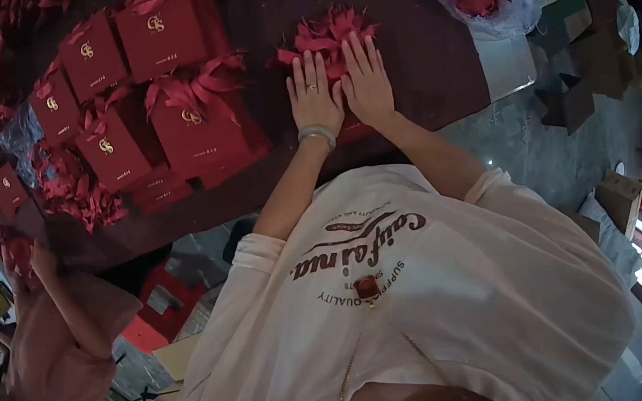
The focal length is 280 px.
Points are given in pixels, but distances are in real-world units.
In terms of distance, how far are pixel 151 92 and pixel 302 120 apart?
259mm

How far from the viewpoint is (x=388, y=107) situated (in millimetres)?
451

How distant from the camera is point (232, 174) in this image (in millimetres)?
515

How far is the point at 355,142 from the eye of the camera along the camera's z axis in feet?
1.919

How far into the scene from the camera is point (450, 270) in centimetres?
19.7

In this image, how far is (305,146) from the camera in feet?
1.455

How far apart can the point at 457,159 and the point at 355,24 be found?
0.987 feet

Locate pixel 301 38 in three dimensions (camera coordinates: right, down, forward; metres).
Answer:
(-0.029, -0.286, 0.435)

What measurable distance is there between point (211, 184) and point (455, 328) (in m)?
0.483

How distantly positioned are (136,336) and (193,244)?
0.646 m

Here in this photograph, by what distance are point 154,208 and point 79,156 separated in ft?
0.814

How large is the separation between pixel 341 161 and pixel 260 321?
41.7 cm

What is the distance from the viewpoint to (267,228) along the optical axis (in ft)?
1.180

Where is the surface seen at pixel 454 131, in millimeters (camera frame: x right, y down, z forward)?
(772, -374, 1433)

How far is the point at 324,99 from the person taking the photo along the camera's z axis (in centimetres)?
44.5

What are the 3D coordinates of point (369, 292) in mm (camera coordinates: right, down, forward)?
(43, 80, 231)

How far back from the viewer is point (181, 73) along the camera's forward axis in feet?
1.271

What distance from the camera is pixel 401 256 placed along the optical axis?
233 millimetres
